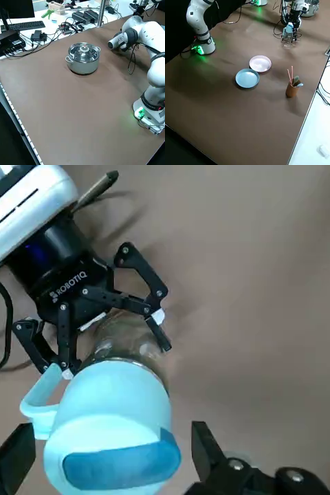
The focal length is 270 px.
How far are the pincers' tips from the light-blue lid at (x=108, y=440)? A rough figure will do. Don't use digits.
four centimetres
